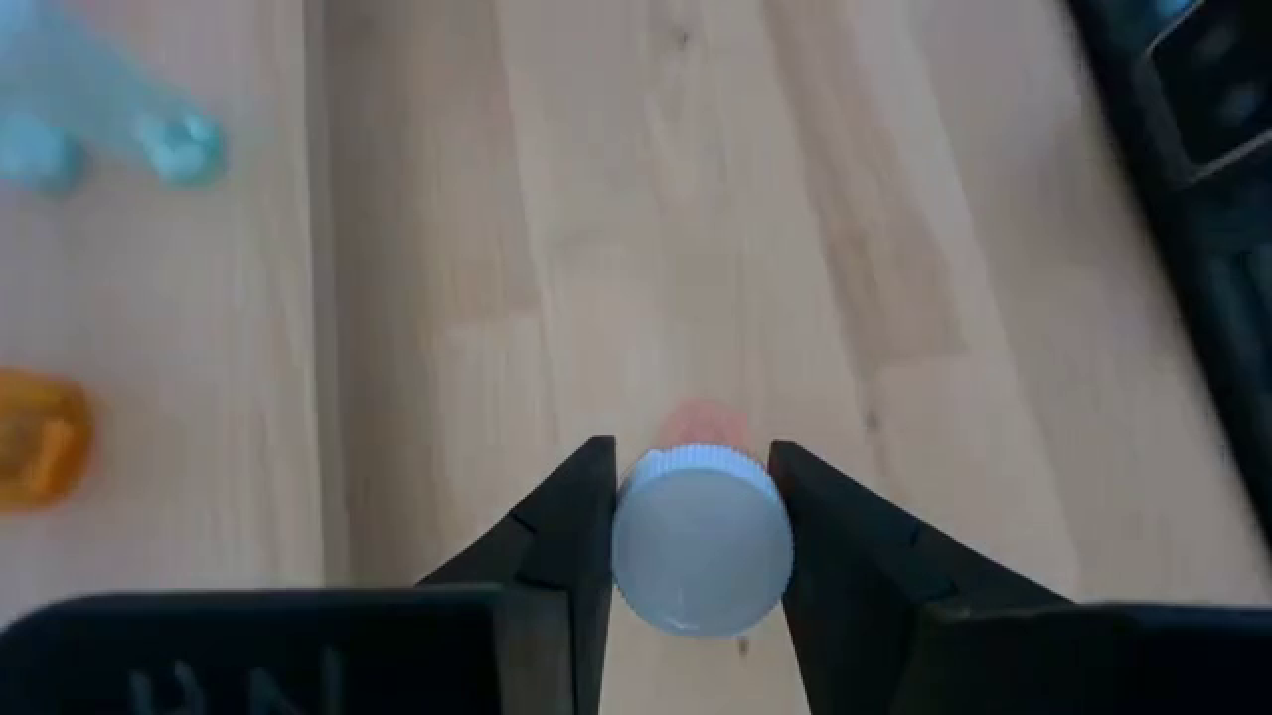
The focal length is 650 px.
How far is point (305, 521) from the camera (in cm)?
16.5
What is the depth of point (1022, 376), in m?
0.192
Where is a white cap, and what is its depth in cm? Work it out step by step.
Position in the image: (704, 543)
Endpoints: (702, 445), (702, 634)
Span in the image = 634 - 445 = 189 px
Physical span ≈ 2.7 cm
Distance from the camera = focal length * physical span / span in the image = 650 * 2.7 / 189 = 9.3 cm
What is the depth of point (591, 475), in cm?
8.9
